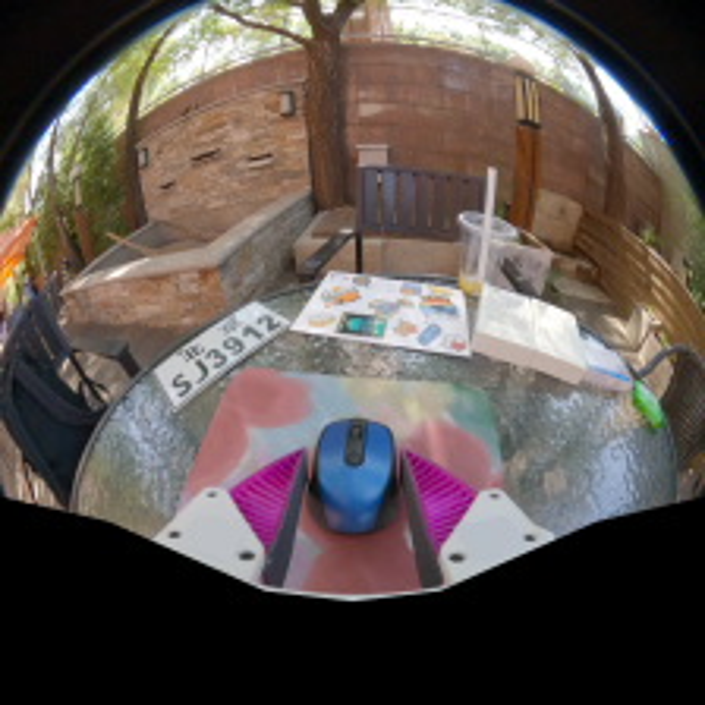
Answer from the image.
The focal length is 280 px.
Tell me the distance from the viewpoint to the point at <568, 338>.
about 26 centimeters
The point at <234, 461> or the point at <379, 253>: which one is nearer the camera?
the point at <234, 461>
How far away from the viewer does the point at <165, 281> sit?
about 135 centimeters
